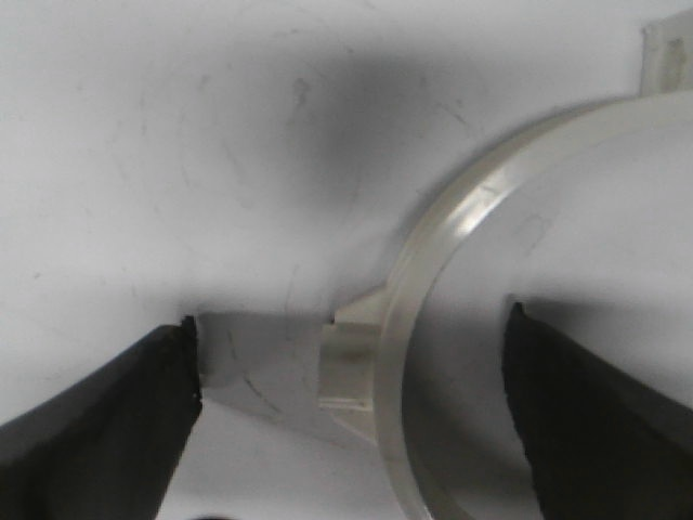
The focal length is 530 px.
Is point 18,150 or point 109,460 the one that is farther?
point 18,150

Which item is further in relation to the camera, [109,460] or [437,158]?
[437,158]

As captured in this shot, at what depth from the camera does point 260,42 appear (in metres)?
0.119

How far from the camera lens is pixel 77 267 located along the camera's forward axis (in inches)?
5.04

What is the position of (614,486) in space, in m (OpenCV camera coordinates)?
(0.039, 0.036, 0.078)

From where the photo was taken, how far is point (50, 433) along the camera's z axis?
0.231 feet

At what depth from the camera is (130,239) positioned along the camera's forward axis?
4.99 inches

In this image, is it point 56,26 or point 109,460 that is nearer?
point 109,460

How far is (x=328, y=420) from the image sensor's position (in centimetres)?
13.2

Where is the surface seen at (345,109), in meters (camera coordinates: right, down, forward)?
(0.000, -0.029, 0.121)

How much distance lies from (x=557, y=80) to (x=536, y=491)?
85 millimetres

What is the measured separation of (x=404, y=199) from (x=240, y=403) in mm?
64

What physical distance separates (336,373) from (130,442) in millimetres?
52

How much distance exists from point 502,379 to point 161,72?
4.24 inches

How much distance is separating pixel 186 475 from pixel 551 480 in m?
0.088

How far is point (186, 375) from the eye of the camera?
110 mm

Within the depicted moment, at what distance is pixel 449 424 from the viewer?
0.432 ft

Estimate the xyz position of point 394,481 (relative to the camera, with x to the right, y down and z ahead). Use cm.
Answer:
(1.1, 5.5, 11.9)

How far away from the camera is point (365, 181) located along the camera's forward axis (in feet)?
0.404

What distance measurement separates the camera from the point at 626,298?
0.126 m

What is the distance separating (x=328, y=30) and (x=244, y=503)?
117 millimetres
